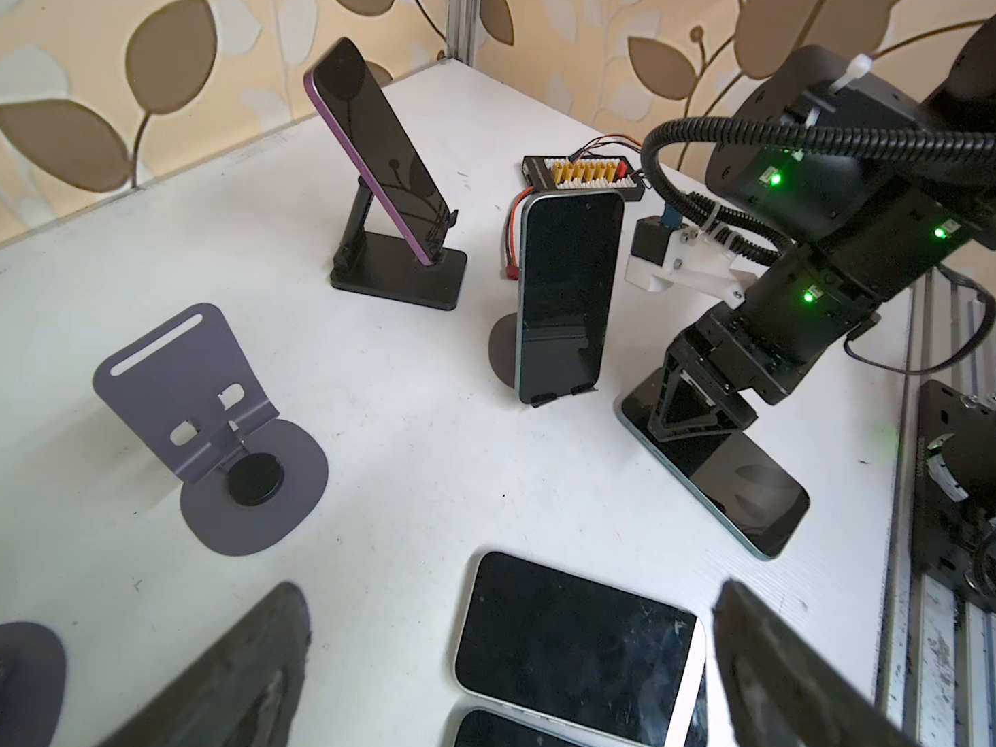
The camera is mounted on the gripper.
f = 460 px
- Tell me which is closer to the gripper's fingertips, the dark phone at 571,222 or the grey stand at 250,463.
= dark phone
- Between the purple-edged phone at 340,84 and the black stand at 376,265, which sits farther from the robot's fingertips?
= black stand
